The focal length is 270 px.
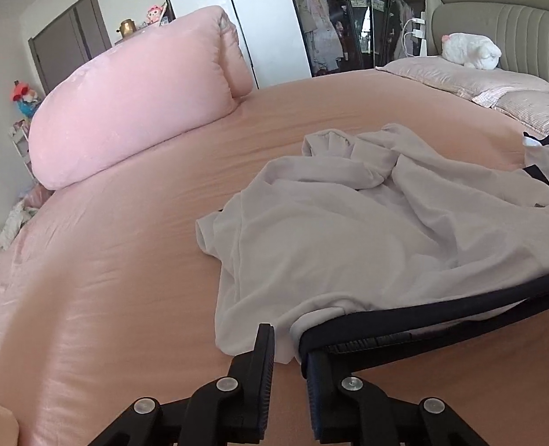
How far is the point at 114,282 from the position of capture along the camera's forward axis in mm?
265

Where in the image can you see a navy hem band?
(445,312)

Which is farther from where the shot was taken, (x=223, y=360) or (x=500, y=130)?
(x=500, y=130)

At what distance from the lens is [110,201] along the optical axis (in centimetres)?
48.2

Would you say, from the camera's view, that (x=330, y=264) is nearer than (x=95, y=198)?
Yes

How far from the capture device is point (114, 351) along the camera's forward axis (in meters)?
0.19

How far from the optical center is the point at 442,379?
0.11 m

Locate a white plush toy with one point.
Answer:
(471, 51)

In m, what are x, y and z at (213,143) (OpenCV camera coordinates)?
(-0.129, -0.171, 0.549)

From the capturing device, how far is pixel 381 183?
0.718 feet

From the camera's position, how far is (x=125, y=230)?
0.35m

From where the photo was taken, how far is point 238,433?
2.22 inches

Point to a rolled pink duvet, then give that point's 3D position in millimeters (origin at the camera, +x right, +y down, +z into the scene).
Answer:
(129, 101), at (-422, -365, 654)

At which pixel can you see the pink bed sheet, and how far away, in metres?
(115, 312), 0.225 metres

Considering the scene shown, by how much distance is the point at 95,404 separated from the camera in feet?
0.48

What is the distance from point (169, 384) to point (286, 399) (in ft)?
0.28

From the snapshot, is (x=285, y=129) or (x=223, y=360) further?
(x=285, y=129)

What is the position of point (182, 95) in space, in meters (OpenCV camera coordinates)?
(-0.256, -0.362, 0.669)

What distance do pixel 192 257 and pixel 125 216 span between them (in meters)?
0.22

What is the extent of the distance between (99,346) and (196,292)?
0.369 feet

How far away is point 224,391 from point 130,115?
824 mm
